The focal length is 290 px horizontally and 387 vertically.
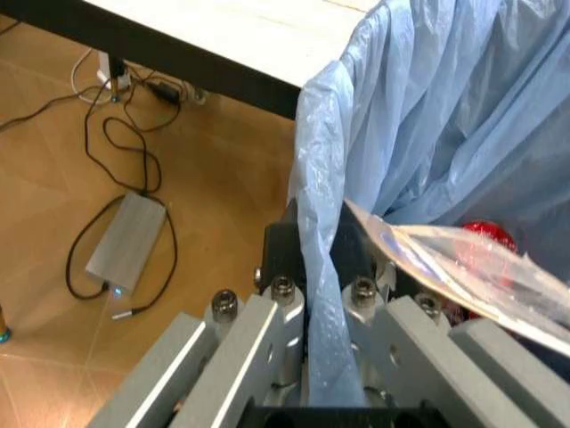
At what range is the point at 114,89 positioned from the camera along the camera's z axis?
1120mm

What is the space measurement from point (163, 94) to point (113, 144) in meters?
0.297

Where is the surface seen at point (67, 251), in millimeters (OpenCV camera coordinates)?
(-650, 82, 863)

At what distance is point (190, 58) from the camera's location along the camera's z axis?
0.282m

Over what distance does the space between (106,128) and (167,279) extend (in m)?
0.527

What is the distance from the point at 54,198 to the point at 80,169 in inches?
4.32

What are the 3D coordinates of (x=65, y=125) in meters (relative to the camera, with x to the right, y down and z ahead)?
(-0.790, -0.246, 1.041)

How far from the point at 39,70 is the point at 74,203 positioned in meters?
0.492

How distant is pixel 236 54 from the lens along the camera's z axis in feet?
0.900

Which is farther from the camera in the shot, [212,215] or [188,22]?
[212,215]

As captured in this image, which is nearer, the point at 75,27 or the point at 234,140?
the point at 75,27

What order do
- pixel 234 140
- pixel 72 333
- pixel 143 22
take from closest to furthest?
pixel 143 22
pixel 72 333
pixel 234 140

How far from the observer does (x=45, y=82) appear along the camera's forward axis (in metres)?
1.088

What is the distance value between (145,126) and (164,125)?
72mm

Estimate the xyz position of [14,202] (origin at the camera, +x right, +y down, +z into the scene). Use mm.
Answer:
(-815, -29, 872)

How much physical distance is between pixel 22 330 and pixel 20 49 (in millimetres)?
865

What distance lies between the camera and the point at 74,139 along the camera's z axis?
102.8 centimetres

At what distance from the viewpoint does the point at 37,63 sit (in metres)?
1.110

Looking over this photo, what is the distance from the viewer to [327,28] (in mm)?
322

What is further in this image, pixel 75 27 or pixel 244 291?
pixel 244 291

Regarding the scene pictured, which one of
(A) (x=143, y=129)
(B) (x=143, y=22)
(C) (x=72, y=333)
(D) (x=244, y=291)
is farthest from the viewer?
(A) (x=143, y=129)

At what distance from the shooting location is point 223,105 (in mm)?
1371

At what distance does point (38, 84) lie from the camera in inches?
42.20
